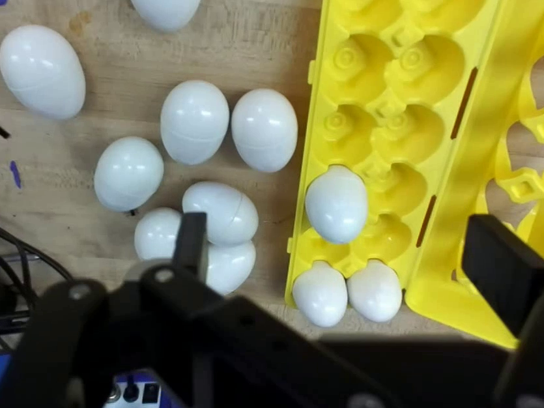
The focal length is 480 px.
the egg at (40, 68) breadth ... 0.04 metres.
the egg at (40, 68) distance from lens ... 0.28 metres.
